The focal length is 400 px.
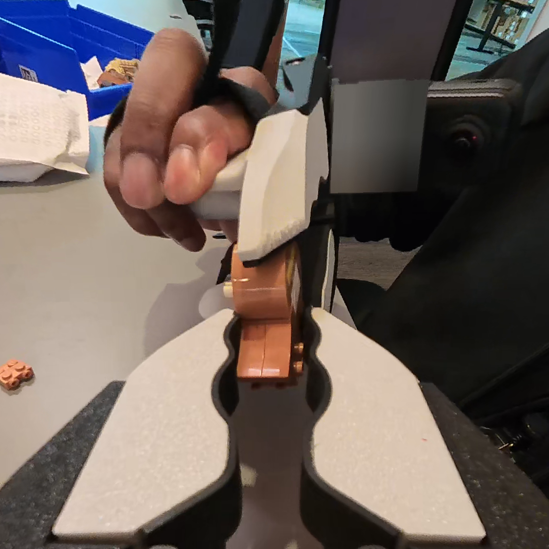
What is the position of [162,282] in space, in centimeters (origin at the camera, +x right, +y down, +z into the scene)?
(-8.8, 1.1, 31.4)

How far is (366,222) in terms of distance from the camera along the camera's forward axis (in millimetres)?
403

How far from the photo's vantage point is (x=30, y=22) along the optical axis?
821mm

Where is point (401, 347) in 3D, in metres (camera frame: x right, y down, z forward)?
(0.110, 0.067, 0.340)

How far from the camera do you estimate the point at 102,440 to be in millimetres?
73

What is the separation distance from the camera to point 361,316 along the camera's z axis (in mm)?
440

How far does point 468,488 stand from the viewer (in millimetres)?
64

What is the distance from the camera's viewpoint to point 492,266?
0.300 m

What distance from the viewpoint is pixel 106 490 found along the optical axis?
0.205ft

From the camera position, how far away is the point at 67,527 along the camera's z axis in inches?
2.20

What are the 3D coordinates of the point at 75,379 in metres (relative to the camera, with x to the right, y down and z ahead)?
(-0.119, 0.065, 0.230)

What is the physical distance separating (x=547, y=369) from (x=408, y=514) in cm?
22.7

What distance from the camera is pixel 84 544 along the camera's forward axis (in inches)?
2.13
